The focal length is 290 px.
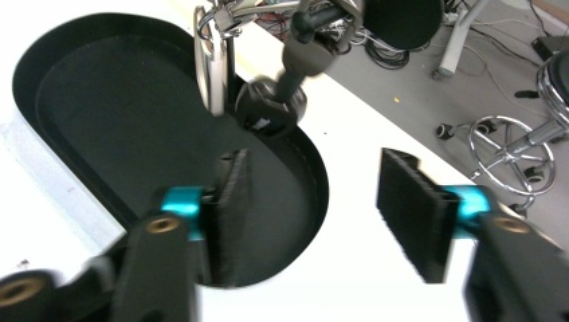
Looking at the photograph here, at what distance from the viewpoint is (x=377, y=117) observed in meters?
0.343

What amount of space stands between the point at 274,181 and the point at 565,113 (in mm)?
881

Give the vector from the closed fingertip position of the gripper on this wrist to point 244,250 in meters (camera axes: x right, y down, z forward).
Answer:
(-0.040, 0.064, 0.116)

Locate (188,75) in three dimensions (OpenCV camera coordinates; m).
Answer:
(-0.096, -0.085, 0.293)

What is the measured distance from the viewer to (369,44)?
1.334 metres

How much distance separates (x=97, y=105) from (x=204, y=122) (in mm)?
97

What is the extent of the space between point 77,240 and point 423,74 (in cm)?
142.1

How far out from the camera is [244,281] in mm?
218

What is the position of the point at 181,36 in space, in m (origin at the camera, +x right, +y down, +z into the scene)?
(-0.103, -0.125, 0.293)

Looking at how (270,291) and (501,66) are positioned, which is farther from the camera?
(501,66)

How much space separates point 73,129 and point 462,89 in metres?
1.481

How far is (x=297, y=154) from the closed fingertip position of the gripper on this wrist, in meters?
0.157

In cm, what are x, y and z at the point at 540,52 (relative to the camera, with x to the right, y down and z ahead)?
(137.1, -57.7, 155.4)

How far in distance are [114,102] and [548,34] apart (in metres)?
2.236

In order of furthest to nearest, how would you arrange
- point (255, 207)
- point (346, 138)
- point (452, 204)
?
point (346, 138) > point (255, 207) > point (452, 204)

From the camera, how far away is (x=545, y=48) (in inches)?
60.43

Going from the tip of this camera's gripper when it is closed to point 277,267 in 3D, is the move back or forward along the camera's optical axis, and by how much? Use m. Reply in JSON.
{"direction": "forward", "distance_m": 0.114}

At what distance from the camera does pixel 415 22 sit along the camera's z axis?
0.100m

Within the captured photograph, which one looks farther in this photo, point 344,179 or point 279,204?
point 344,179

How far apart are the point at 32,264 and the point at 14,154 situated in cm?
9.4

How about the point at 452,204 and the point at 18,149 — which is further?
the point at 18,149

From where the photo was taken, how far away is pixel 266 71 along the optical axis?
1.113 ft

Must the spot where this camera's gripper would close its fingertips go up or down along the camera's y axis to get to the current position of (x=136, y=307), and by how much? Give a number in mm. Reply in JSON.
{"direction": "down", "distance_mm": 17}

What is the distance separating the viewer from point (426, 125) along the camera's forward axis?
46.48 inches

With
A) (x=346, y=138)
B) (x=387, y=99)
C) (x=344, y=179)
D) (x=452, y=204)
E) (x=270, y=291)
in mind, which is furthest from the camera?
(x=387, y=99)

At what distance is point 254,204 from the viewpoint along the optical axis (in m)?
0.244

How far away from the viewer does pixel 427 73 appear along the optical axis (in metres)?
1.323
